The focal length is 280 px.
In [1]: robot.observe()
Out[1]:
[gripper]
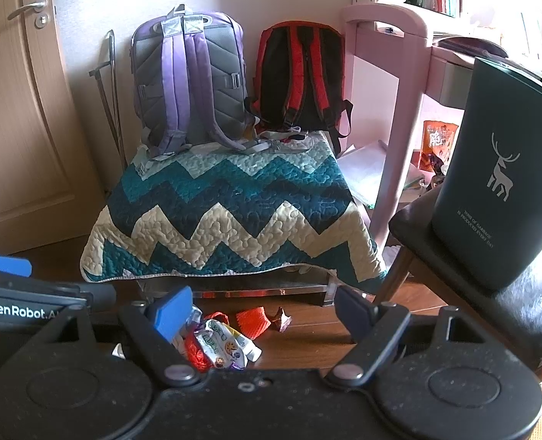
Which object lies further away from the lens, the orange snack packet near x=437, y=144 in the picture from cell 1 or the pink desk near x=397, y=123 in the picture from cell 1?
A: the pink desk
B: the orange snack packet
B

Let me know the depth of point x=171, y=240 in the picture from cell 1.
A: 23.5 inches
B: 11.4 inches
A

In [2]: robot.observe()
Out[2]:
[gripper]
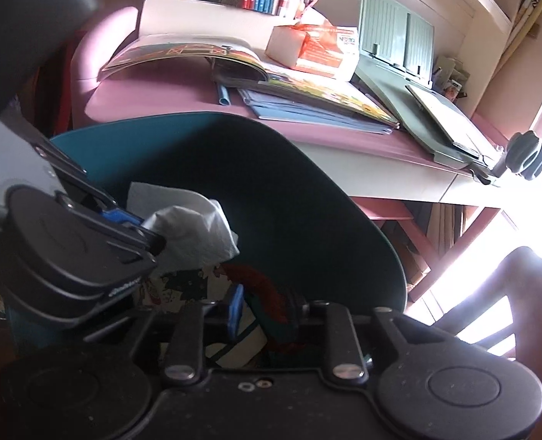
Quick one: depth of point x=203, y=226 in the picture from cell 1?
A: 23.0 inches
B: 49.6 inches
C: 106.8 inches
A

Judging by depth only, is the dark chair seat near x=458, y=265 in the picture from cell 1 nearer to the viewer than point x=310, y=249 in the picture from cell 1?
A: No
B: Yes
B

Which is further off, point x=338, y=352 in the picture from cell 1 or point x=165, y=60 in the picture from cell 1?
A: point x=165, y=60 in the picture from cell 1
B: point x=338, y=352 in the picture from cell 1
B

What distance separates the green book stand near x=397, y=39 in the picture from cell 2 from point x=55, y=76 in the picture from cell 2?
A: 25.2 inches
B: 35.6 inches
B

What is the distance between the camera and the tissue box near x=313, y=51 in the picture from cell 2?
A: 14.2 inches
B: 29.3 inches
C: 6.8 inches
A

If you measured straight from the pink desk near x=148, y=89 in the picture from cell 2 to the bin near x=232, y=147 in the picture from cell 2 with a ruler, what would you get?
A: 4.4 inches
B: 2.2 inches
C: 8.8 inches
A

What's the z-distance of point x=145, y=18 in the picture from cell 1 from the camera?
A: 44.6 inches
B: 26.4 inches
B

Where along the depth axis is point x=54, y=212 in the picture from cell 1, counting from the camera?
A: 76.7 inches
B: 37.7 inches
B

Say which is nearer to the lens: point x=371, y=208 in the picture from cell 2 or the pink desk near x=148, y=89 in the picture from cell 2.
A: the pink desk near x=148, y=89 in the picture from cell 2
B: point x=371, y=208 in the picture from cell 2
A

